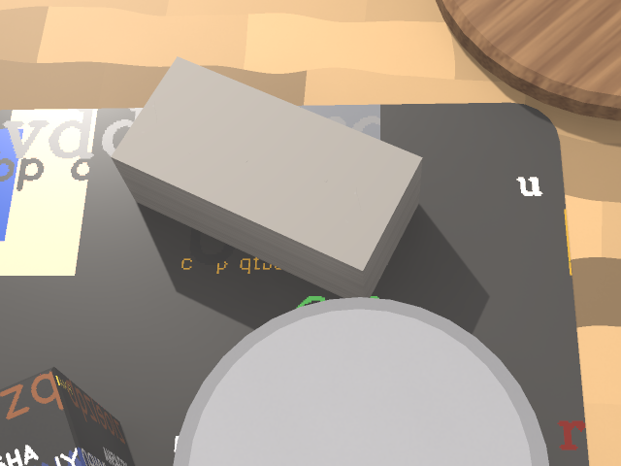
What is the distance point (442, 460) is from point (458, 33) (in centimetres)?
20.1

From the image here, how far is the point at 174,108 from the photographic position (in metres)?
0.30

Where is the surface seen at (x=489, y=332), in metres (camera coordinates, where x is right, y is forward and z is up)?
(0.058, 0.302, -0.032)

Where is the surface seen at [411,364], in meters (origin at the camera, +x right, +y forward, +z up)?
(0.020, 0.187, -0.026)

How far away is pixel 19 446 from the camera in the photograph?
0.23 meters

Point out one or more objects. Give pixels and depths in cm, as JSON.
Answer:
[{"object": "block", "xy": [271, 179], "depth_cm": 29.2}]

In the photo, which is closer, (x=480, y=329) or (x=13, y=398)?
(x=13, y=398)

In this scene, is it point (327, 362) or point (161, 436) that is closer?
point (327, 362)

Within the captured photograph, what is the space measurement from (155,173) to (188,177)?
0.01 meters

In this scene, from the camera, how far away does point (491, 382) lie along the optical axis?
184 millimetres

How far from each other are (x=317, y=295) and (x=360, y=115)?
7.0cm

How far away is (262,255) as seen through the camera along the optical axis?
313 millimetres

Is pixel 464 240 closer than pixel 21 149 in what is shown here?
Yes

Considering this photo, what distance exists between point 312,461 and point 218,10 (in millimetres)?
225

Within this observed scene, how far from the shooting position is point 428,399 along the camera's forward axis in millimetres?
184

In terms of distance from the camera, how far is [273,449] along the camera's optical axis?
18.2cm

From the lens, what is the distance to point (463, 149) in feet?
1.08

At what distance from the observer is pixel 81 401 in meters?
0.25
